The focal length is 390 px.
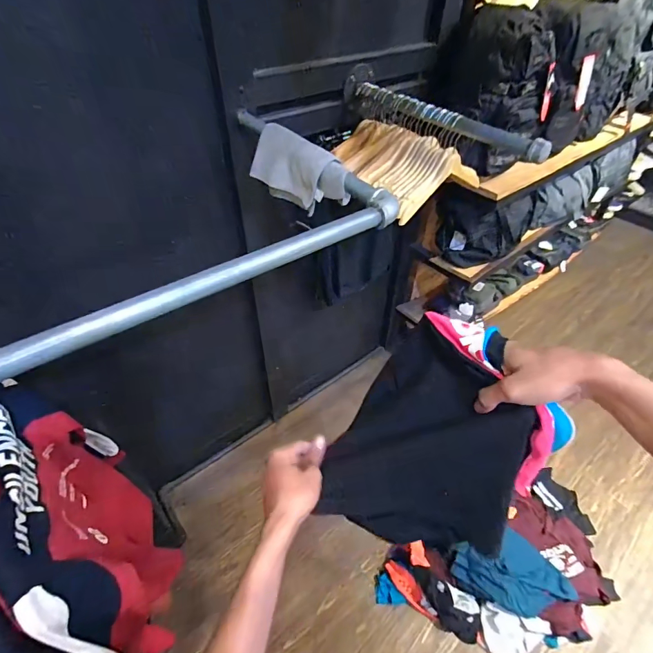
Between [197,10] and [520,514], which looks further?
[520,514]

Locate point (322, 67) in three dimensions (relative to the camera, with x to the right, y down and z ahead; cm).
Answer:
(-1.1, -61.0, 91.8)

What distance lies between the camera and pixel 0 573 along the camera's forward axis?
36.7cm

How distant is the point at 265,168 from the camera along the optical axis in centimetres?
74.8

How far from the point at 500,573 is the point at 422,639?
0.296m

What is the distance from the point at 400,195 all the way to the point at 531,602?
1217 millimetres

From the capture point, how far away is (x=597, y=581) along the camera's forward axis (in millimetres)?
1207

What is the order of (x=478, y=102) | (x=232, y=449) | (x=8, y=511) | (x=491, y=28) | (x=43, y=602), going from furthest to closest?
(x=232, y=449), (x=478, y=102), (x=491, y=28), (x=8, y=511), (x=43, y=602)

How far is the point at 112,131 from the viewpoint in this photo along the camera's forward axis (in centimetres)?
72.1

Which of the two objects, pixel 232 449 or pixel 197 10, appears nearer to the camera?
pixel 197 10

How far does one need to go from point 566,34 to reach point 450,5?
0.353 m

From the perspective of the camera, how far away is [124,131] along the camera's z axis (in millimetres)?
730

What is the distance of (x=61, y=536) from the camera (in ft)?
1.550

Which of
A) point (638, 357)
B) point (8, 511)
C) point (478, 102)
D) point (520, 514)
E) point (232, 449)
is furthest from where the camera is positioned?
point (638, 357)

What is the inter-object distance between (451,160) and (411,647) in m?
1.315

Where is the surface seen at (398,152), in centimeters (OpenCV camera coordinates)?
(16.8, -40.5, 91.2)

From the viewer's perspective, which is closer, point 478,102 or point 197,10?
point 197,10

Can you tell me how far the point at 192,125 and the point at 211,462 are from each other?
1.181 meters

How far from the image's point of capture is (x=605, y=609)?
124.3 cm

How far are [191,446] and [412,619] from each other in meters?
0.922

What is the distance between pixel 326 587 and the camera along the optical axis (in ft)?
4.120

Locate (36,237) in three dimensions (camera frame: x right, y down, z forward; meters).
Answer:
(-0.526, -0.161, 0.709)

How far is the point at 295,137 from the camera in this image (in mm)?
690
